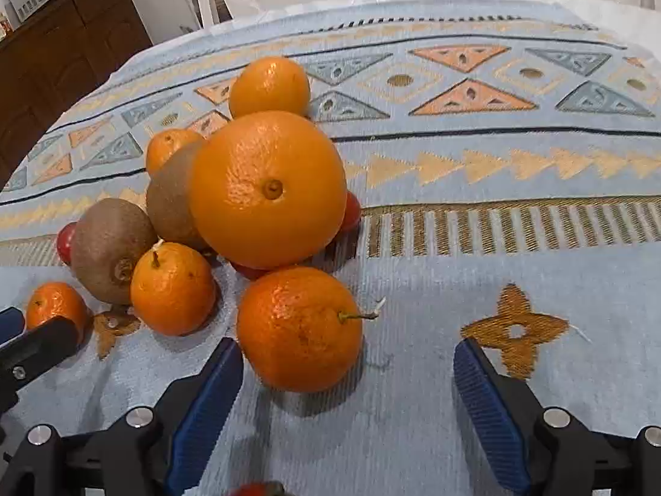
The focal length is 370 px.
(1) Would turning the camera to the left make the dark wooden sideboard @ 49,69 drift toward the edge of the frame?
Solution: No.
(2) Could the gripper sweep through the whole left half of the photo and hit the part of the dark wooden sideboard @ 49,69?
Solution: Yes.
